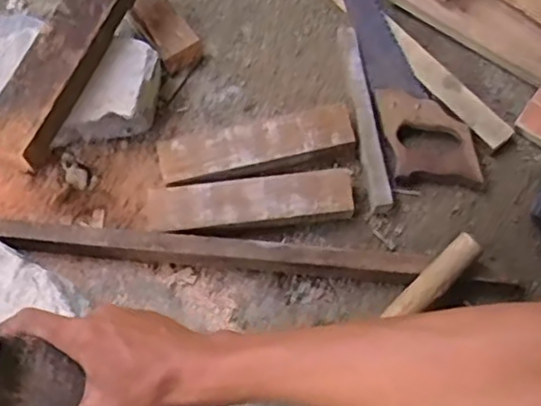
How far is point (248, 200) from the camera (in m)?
0.721
